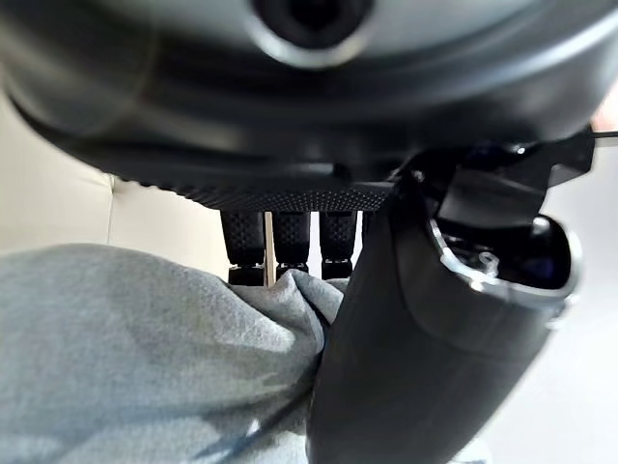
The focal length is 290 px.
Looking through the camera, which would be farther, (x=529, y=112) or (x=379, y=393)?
(x=379, y=393)

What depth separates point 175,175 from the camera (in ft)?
0.213

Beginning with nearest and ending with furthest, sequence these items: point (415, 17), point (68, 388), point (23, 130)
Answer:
point (415, 17)
point (68, 388)
point (23, 130)

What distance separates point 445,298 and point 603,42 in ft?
0.161

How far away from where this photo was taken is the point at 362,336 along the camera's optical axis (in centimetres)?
7.6

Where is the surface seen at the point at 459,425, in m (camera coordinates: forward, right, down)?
(0.072, 0.033, 0.045)

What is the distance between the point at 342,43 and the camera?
4.5cm

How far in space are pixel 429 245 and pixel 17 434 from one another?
0.133 metres

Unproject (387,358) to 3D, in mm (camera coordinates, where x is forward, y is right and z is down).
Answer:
(72, 16, 28)

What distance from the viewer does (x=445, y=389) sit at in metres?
0.068

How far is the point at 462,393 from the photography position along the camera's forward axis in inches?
2.63

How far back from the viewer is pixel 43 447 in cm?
8.8

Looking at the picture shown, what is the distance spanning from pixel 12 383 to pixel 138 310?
40mm

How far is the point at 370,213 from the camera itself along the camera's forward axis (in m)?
0.099

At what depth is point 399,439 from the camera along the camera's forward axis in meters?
0.076

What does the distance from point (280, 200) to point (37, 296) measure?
0.094 m

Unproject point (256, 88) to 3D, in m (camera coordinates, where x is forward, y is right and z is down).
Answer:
(0.049, -0.011, -0.026)

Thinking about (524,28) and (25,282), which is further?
(25,282)

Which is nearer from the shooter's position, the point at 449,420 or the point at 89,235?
the point at 449,420

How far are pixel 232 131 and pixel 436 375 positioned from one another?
0.223ft

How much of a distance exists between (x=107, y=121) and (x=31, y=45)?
0.014 m

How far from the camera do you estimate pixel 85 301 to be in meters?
0.105

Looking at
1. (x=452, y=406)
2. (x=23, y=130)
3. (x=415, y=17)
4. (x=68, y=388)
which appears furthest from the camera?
(x=23, y=130)
